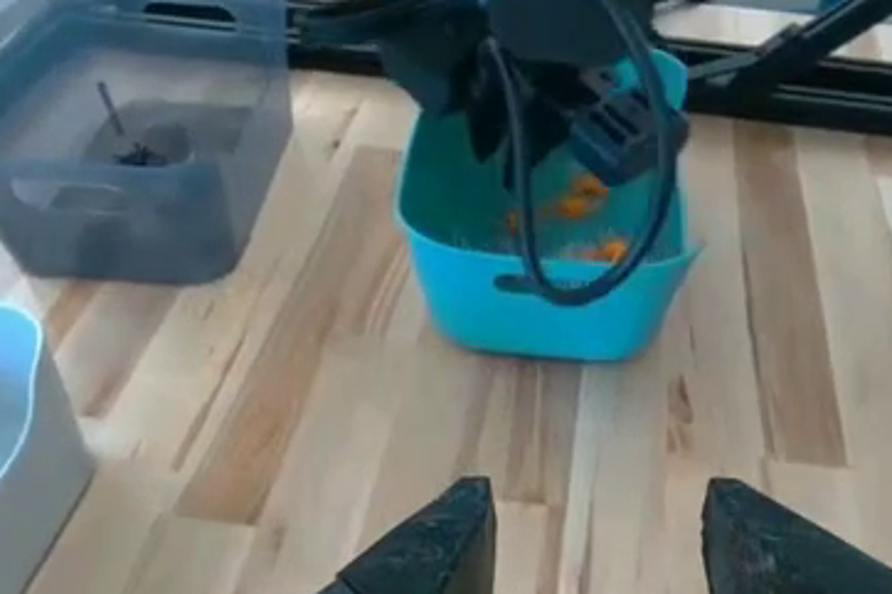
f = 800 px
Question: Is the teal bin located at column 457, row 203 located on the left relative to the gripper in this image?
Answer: yes

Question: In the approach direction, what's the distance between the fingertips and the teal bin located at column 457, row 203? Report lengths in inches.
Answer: 15.1

